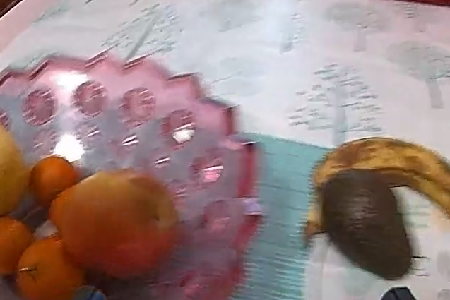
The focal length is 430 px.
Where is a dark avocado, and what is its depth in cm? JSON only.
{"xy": [361, 212], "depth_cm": 26.2}
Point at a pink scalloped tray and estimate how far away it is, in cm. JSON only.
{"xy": [102, 113], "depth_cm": 33.1}
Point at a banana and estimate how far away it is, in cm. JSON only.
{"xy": [404, 164], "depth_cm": 31.8}
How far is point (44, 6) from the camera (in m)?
0.536
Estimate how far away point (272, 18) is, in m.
0.503
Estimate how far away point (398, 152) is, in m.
0.321
